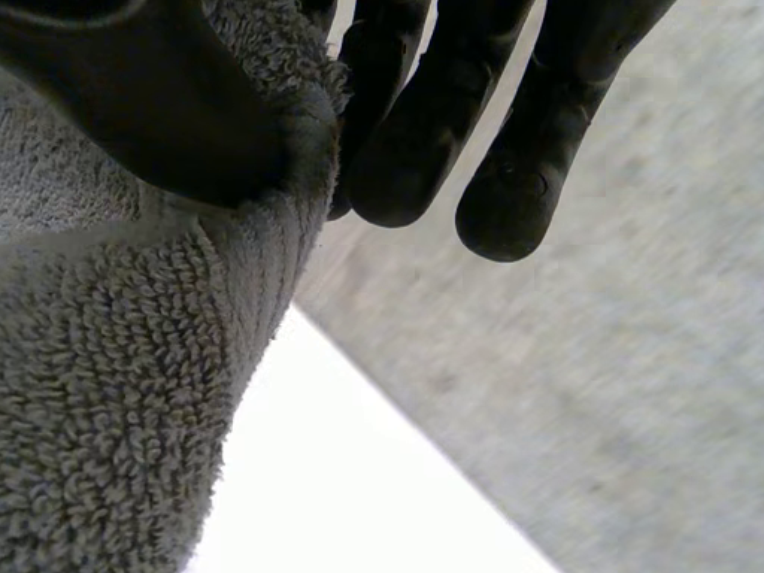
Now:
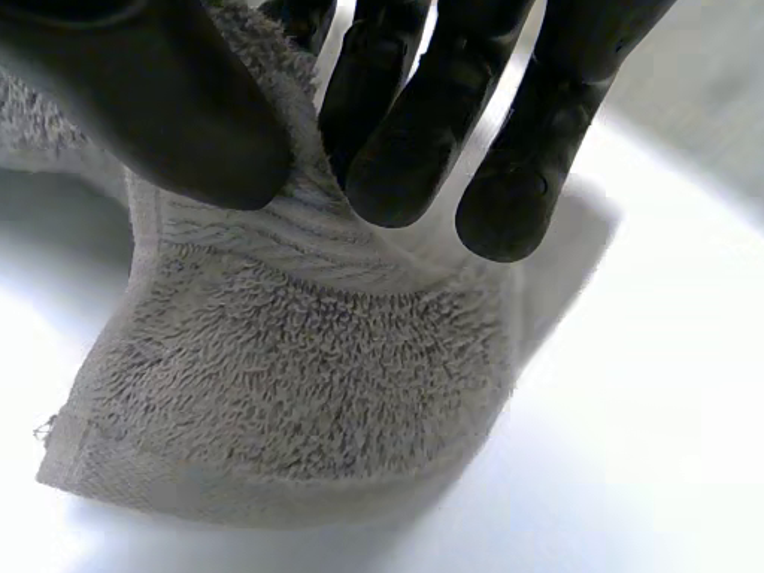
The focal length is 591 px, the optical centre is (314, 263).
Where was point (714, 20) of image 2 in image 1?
[450, 320]
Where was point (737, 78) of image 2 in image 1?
[463, 362]
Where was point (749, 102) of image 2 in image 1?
[470, 379]
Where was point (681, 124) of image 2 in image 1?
[429, 385]
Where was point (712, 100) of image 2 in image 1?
[448, 373]
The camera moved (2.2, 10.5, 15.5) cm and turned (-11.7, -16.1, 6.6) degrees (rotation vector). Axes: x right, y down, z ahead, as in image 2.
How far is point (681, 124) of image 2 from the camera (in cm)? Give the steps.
Match in image 1: (429, 385)
Lens distortion: small
With the camera's turn undone = (429, 385) rotated by (11.7, 16.1, -6.6) degrees = (620, 243)
Parallax in y = 243 - 124 = 119 px
Pixels from centre = 243 - 263 = -20 px
Depth = (focal length × move down - pixels from centre × move ahead) / parallax = (591 × 10.5 - (-20) × 15.5) / 119 = (6205.5 - (-310)) / 119 = 6515.5 / 119 = 54.8 cm
